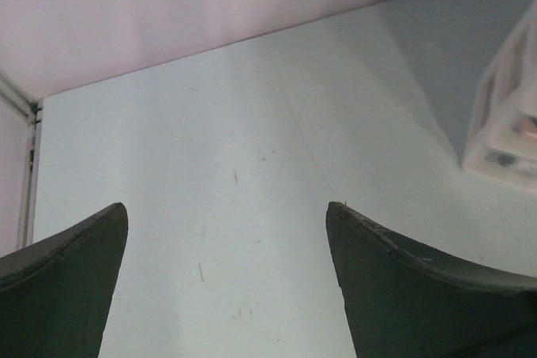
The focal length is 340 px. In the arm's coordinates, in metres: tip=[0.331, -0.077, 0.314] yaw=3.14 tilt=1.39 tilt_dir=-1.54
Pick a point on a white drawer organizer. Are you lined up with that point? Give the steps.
White drawer organizer: at (515, 134)
Going straight down, the gripper lands at: (270, 304)
Gap right in the image ≈ 0.277 m
Gap up in the image ≈ 0.148 m
Image right, in the arm's axes = (cos(yaw), sin(yaw)) = (cos(3.14), sin(3.14)) = (-1.000, 0.002)
Image up, in the arm's axes = (-sin(yaw), cos(yaw)) = (-0.002, -1.000)
Move = gap right * image right + gap up * image up = 0.277 * (-1.000, 0.002) + 0.148 * (-0.002, -1.000) = (-0.277, -0.147) m
New position = tip + move = (0.331, -0.077) + (-0.277, -0.147) = (0.054, -0.224) m
Length of the move = sqrt((-0.277)^2 + (-0.147)^2) = 0.314 m
Lined up (within 0.02 m)? 0.314 >= 0.02, so no
